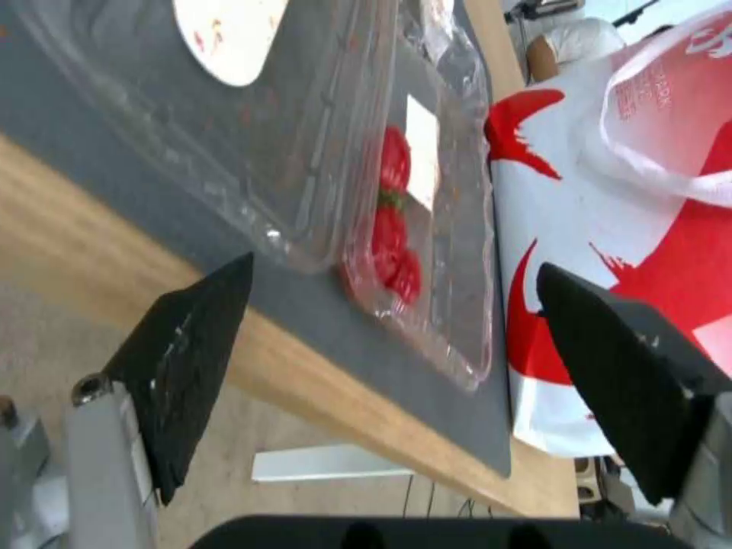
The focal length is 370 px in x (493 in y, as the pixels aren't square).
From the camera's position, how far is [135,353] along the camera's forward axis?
3.12 inches

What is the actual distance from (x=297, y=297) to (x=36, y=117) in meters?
0.088

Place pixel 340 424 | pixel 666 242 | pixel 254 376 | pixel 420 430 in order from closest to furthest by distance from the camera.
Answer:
pixel 254 376 → pixel 340 424 → pixel 420 430 → pixel 666 242

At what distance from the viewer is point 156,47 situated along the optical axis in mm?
114

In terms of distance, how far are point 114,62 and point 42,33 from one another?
1.6 centimetres

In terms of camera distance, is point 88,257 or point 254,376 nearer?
point 88,257

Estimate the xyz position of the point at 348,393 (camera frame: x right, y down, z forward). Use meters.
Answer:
(-0.008, 0.040, 0.166)

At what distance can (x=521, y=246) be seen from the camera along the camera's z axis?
0.340 m

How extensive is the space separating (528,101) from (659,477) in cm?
38.4

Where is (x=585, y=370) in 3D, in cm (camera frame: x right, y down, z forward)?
(6.2, 2.0, 10.3)

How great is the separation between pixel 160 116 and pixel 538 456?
0.396 m

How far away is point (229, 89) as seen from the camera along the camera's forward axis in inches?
5.34

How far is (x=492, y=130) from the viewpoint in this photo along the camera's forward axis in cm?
41.0

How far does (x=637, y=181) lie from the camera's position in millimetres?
275

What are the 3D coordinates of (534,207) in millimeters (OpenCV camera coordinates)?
(157, -47, 344)

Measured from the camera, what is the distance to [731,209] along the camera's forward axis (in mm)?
242

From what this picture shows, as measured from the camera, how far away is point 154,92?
11.2 cm

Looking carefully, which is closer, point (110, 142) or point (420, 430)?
point (110, 142)

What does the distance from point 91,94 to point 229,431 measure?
2.673 ft

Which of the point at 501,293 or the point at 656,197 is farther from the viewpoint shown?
the point at 501,293

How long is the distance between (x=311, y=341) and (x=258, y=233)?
0.039 meters

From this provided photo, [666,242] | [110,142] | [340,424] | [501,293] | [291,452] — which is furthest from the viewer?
[291,452]

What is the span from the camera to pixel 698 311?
0.808 feet
